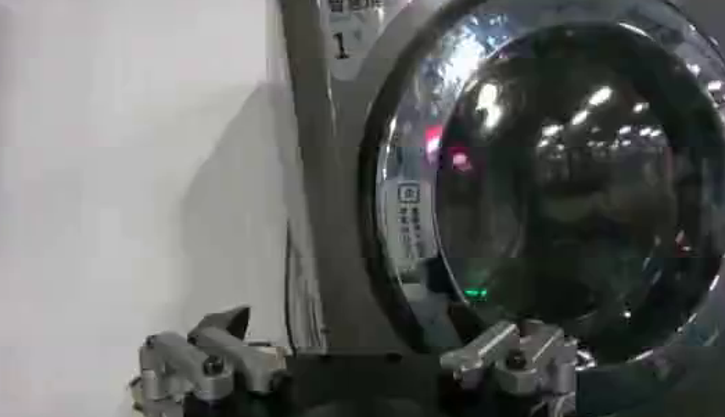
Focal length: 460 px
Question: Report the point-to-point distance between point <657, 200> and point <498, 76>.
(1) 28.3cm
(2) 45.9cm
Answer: 1

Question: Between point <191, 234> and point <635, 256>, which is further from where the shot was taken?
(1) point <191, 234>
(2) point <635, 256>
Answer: 1

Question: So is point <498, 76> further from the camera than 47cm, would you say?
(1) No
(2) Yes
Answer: 2

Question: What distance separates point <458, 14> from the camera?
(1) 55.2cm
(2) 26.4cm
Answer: 1

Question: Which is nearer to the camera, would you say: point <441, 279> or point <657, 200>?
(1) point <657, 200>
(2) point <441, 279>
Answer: 2

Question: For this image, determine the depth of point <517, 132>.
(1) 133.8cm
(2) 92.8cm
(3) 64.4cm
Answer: 3

